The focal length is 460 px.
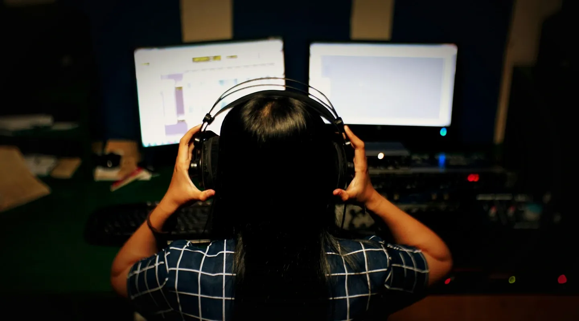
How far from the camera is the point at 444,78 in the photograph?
5.02 ft

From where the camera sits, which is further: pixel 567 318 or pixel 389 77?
pixel 389 77

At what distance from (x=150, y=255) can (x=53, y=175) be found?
784mm

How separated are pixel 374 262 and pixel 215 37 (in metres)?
1.03

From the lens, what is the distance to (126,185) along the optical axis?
152 cm

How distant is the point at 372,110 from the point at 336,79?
17cm

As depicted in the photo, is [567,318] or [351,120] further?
[351,120]

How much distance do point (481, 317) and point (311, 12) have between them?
1.07 metres

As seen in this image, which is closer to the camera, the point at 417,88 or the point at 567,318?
the point at 567,318

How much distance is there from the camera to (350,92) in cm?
155

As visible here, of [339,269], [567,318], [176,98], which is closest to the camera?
[339,269]

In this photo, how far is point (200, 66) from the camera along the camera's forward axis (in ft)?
4.88

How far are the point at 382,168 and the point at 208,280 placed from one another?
2.28 feet

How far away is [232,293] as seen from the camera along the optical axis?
0.83 m

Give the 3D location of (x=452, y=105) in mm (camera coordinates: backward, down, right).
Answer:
(-1553, -187, 553)

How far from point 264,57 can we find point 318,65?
182 millimetres

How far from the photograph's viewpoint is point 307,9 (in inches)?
61.5

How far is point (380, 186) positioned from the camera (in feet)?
4.36

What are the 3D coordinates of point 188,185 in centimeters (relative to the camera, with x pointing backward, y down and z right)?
(-89, 5, -20)

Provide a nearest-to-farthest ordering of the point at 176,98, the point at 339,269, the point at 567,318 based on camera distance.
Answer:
1. the point at 339,269
2. the point at 567,318
3. the point at 176,98

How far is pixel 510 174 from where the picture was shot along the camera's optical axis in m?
1.35

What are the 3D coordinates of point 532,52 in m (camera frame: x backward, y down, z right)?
(-1.62, -0.38, 0.86)

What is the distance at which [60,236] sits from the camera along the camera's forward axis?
4.09 feet
